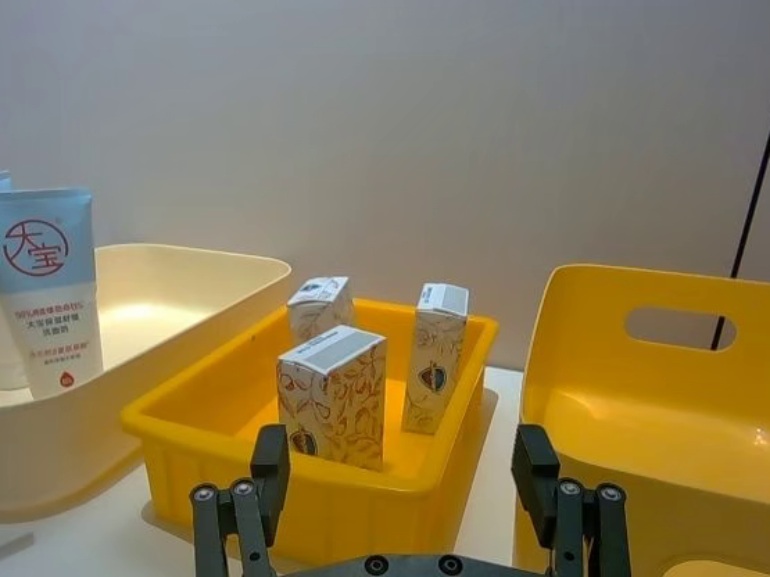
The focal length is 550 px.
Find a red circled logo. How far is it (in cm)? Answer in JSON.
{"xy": [35, 248], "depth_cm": 36.5}
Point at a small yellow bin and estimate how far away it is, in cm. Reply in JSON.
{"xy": [189, 444], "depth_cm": 27.5}
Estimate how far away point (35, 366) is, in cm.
37.9
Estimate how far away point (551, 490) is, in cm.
14.9
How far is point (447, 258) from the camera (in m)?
0.515
